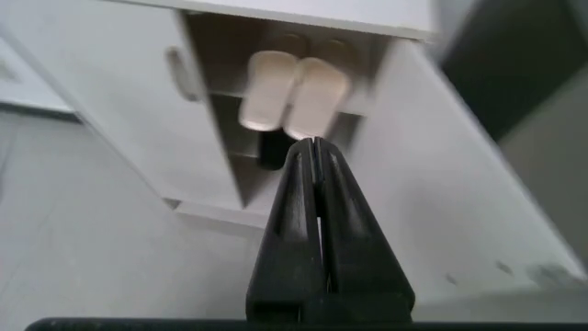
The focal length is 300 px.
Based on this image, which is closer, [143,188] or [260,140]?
[260,140]

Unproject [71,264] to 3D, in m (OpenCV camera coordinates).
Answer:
(-0.755, 0.340, 1.020)

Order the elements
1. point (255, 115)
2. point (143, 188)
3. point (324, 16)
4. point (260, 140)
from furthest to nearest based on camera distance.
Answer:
point (143, 188) > point (260, 140) > point (255, 115) > point (324, 16)

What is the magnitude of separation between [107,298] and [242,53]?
2.932ft

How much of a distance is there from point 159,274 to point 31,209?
0.590 metres

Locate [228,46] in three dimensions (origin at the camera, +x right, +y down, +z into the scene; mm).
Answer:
(-135, -252, 636)

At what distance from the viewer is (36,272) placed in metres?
1.009

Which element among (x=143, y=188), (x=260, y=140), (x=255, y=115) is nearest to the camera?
(x=255, y=115)

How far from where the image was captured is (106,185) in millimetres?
1168

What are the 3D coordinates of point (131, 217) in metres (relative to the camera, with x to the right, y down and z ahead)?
(-0.589, 0.193, 1.101)

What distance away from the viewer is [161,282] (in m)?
0.988

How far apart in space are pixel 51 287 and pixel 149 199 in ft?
1.322

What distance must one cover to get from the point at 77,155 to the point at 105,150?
122 mm

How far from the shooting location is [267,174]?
39.92 inches

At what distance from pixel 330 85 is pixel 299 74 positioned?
60 millimetres

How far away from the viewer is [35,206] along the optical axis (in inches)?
44.54

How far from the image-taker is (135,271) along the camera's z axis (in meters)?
1.005

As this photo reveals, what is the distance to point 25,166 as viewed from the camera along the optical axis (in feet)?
3.975

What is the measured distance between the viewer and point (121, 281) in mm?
988

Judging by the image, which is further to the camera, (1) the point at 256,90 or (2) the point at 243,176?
(2) the point at 243,176

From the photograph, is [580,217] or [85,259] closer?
[580,217]

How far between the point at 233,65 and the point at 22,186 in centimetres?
112.8

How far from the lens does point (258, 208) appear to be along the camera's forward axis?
0.960m
